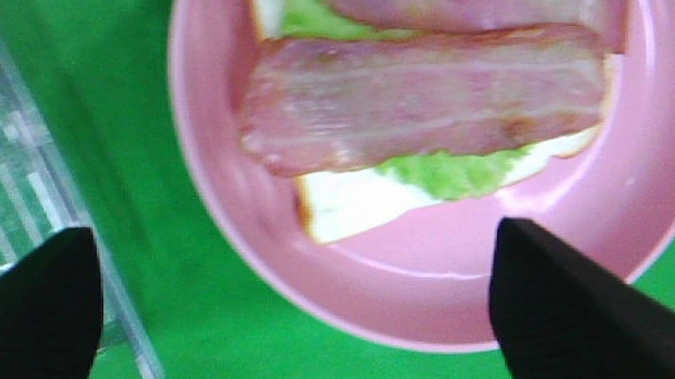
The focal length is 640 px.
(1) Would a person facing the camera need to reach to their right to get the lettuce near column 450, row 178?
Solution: No
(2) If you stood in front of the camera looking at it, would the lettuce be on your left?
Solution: Yes
